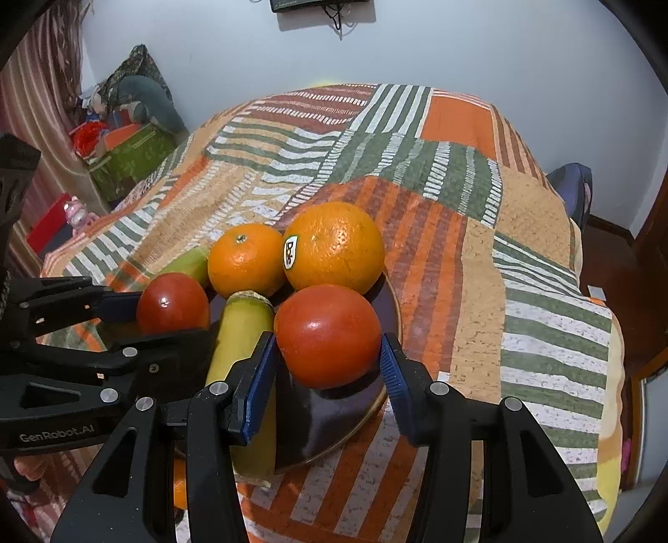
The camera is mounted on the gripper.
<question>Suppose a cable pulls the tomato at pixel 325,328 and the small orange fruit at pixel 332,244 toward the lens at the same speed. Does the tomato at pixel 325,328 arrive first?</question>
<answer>yes</answer>
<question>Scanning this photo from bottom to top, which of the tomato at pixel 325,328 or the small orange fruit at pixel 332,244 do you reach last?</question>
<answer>the small orange fruit</answer>
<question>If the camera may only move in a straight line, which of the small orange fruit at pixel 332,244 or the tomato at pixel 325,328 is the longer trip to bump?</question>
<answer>the small orange fruit</answer>
